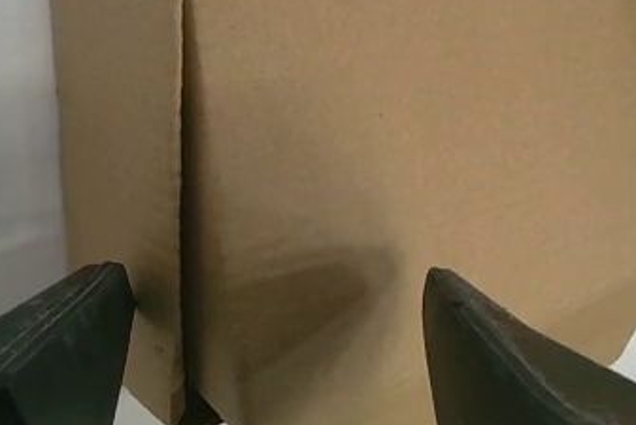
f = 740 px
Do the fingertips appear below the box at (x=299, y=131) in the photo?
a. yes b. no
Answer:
a.
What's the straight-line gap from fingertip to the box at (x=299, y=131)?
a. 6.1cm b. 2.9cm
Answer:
b.
